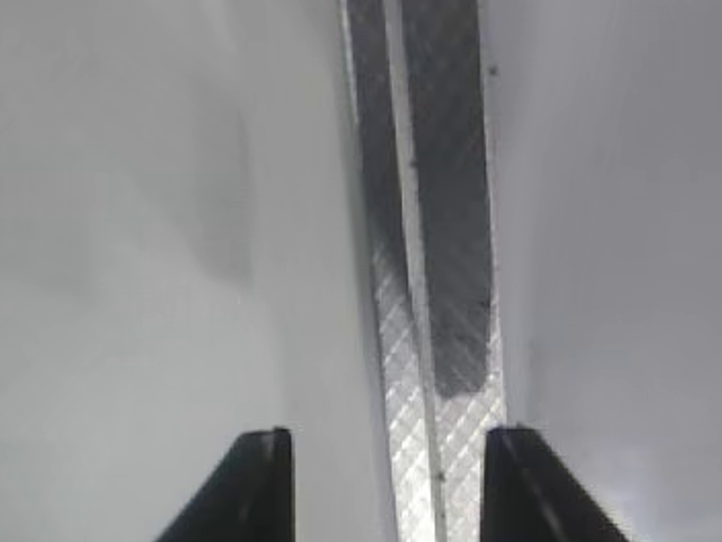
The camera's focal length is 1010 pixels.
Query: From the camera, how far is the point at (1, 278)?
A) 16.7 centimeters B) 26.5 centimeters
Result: A
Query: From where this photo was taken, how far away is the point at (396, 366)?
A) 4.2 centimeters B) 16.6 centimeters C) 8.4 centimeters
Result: B
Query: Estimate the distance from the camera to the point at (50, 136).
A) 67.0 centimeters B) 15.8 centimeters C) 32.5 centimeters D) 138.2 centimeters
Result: B
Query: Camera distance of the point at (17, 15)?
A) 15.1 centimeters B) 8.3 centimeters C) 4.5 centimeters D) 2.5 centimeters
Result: A
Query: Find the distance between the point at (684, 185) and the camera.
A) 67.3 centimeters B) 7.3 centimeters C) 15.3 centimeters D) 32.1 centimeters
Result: C
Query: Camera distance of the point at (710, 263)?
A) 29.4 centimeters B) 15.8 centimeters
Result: B
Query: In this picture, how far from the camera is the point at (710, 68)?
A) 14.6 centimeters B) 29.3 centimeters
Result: A
